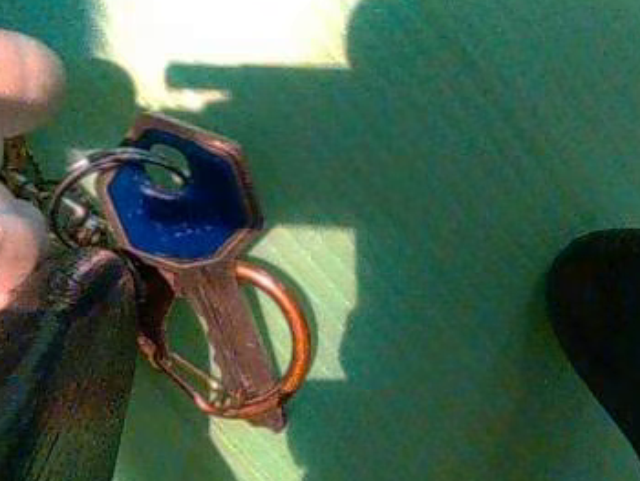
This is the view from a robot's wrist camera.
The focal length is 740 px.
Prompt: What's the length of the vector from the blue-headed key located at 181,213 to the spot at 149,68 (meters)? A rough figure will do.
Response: 0.02 meters

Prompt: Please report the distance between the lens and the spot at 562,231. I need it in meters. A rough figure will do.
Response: 0.10 meters

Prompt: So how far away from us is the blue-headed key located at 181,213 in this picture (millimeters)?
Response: 99 millimeters

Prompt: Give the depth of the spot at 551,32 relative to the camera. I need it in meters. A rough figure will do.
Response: 0.10 meters

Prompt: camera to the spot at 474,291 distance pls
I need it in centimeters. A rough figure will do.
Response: 11 centimeters

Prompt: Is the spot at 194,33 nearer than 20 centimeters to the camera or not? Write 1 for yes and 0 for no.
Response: 1

